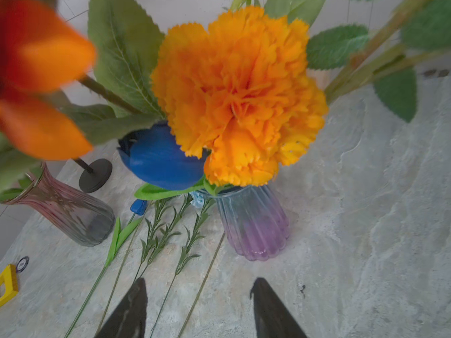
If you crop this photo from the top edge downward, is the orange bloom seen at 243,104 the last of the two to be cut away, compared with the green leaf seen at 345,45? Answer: yes
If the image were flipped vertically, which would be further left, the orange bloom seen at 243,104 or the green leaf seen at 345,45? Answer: the orange bloom
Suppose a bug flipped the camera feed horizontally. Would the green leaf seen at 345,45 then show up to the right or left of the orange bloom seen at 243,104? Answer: left
